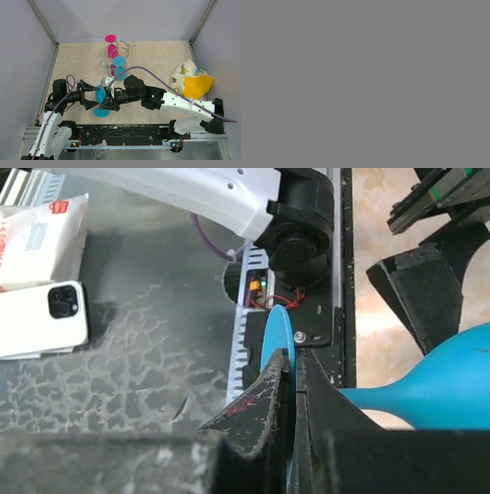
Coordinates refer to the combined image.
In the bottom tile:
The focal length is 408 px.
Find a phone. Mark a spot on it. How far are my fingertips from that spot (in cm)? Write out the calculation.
Where the fingertips would meet: pixel (296, 356), depth ≈ 14.9 cm
Phone: pixel (31, 321), depth ≈ 52.1 cm
Forward = object depth − fingertip depth = 52.1 − 14.9 = 37.2 cm
Right of the fingertips ≈ -35.2 cm
Down from the fingertips ≈ 0.6 cm
Straight-line distance = √(forward² + right² + down²) = √(37.2² + (-35.2)² + 0.6²) = 51.2 cm
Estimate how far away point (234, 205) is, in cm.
34.8
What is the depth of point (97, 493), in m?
0.031
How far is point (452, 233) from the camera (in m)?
0.270
